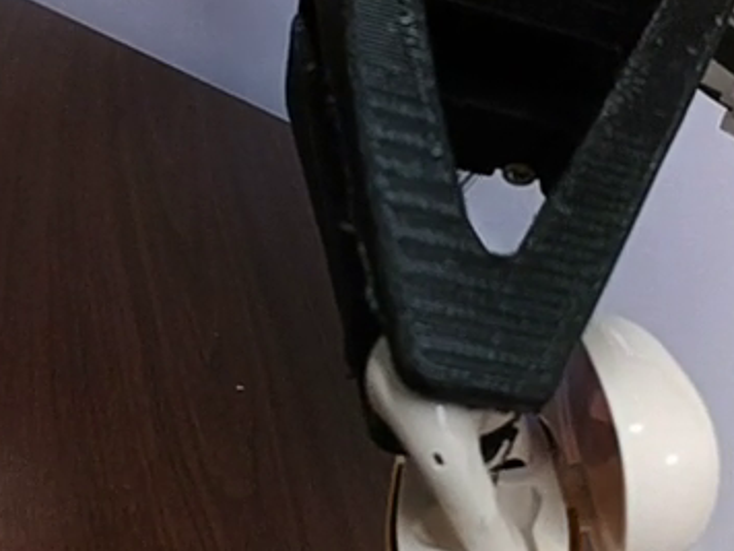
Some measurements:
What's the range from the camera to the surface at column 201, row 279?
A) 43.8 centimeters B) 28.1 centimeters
A
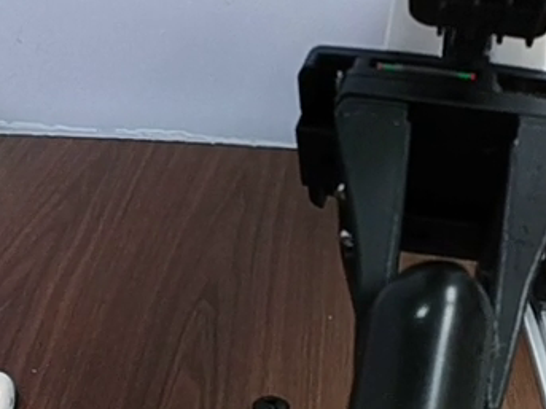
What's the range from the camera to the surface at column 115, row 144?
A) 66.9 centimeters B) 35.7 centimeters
A
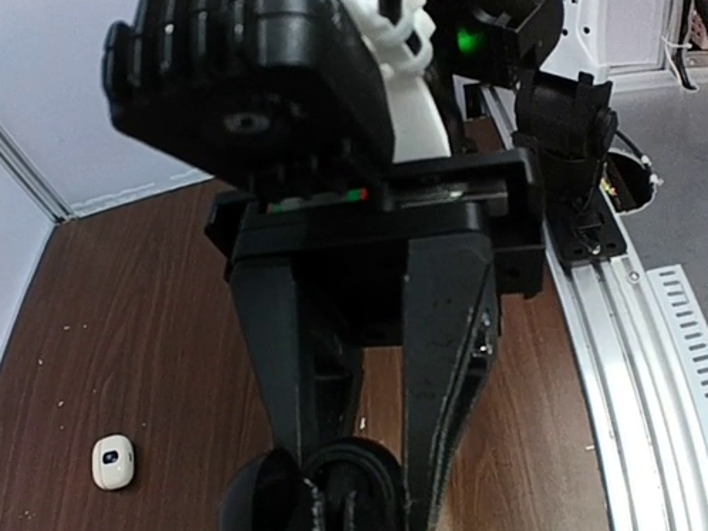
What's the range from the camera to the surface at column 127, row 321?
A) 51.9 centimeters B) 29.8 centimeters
A
